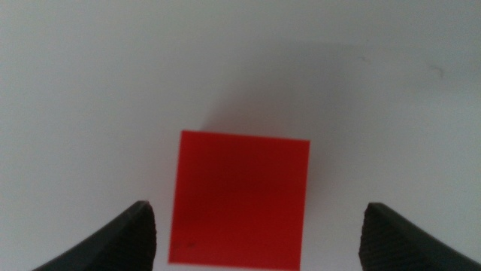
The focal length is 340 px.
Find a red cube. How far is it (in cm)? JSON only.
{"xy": [237, 219], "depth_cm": 13.3}
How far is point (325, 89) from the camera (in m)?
0.175
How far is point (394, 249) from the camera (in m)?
0.097
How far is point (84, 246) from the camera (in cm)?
8.5
